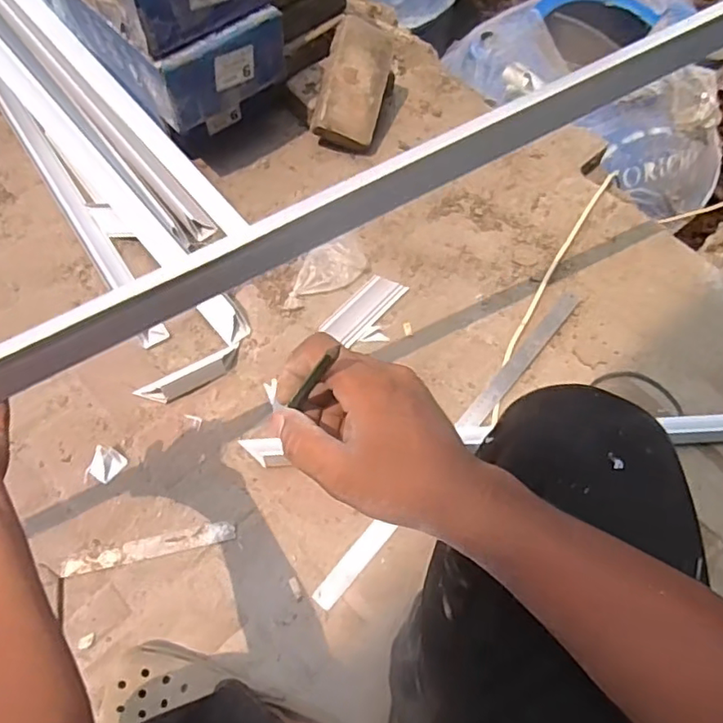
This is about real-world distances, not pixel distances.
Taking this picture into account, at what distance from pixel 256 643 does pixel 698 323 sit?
84.2 cm

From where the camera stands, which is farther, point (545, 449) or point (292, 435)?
point (545, 449)

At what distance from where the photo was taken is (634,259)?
1040mm

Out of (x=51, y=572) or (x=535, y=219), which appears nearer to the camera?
(x=51, y=572)

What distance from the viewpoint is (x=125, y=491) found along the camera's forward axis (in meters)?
0.812

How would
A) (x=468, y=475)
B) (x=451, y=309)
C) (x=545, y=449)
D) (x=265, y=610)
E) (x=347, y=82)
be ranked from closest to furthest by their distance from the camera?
(x=468, y=475) → (x=545, y=449) → (x=265, y=610) → (x=451, y=309) → (x=347, y=82)

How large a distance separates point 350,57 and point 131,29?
1.292ft

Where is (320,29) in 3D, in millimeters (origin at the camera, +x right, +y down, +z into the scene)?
(-81, -661, 1164)

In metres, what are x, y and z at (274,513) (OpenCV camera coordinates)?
(-0.118, 0.206, 0.795)

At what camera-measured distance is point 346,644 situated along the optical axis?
0.727 m

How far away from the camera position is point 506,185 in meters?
1.113

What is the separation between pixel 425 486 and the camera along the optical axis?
0.329 meters

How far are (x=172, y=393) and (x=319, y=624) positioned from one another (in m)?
0.385

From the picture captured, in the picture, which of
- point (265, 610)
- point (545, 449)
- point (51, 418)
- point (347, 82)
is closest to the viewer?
point (545, 449)

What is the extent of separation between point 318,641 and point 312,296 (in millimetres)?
521

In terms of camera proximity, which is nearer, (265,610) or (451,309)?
(265,610)

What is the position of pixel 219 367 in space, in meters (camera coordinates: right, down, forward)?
(-0.218, 0.009, 0.902)

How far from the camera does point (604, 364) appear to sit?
0.923 m

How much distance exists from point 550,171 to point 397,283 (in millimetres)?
419

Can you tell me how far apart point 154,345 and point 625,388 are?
737mm

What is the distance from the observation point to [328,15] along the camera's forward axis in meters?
1.161

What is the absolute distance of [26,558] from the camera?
1.309ft

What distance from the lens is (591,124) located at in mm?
1734
